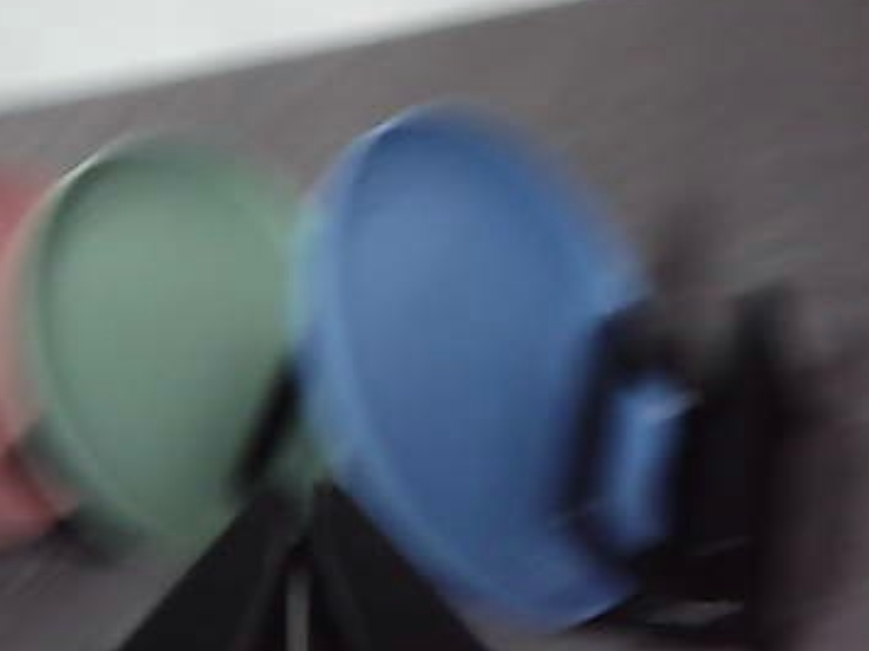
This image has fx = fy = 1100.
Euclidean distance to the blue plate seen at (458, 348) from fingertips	32.4 centimeters
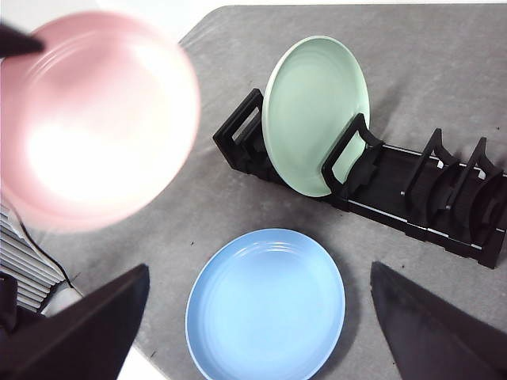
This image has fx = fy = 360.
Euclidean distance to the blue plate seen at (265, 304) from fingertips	33.2 centimeters
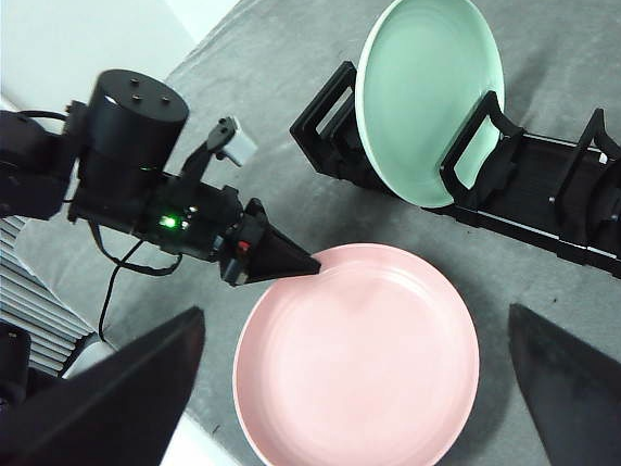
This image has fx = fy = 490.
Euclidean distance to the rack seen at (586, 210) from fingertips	35.7 centimeters
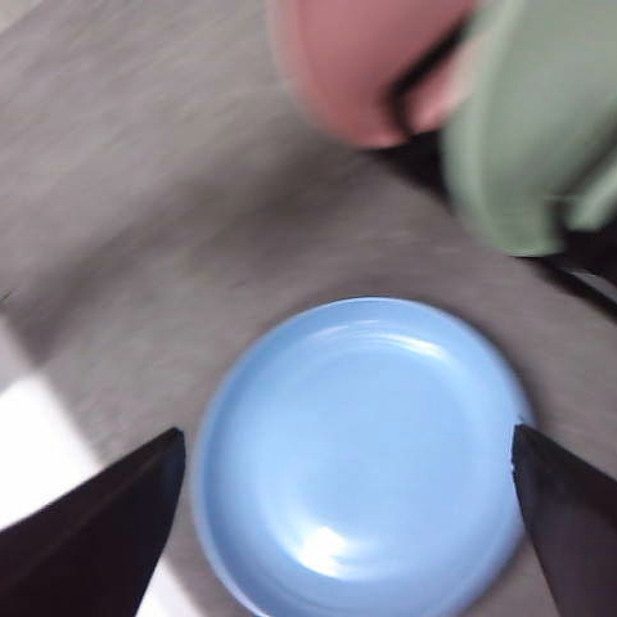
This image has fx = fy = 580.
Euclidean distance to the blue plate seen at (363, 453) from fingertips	23.9 centimeters
